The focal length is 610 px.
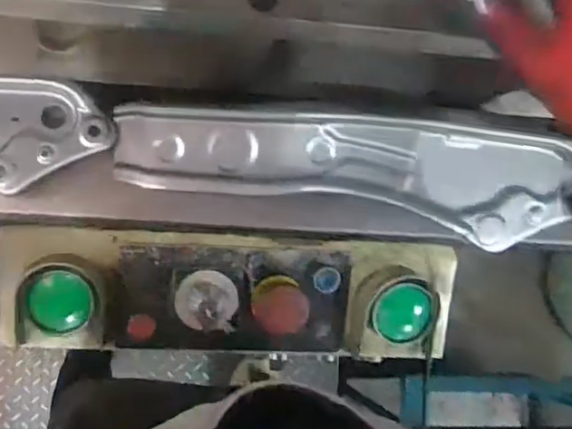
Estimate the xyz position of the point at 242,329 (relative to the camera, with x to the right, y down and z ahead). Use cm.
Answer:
(-4.8, 12.7, 66.4)

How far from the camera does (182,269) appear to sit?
64.4 centimetres

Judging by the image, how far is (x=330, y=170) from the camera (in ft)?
1.899

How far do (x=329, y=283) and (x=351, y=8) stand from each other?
304mm

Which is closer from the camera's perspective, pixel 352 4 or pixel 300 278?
pixel 352 4

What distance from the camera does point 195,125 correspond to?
55.0 centimetres

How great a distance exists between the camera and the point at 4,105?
57.6 cm

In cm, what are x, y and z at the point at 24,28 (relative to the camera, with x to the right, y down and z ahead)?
(-24.7, -17.6, 55.8)

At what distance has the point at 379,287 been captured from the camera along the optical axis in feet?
2.214

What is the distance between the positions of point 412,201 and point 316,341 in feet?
0.632

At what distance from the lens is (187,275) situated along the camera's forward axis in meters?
0.646

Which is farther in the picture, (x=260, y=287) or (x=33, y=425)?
(x=33, y=425)

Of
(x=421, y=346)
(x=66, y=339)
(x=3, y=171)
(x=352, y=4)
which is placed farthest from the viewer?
(x=421, y=346)

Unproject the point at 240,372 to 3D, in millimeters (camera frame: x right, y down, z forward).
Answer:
(-61, 214, 812)

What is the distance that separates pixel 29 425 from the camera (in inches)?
30.28

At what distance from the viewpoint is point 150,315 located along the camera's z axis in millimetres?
644

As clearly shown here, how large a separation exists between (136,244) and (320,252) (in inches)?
7.84

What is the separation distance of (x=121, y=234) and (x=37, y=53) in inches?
7.75

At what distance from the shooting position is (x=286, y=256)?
2.174 ft

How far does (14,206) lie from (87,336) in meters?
0.160

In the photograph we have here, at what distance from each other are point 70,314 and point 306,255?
27.4 cm

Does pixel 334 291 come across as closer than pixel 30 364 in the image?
Yes

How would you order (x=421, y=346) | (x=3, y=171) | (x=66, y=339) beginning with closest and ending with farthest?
(x=3, y=171) < (x=66, y=339) < (x=421, y=346)
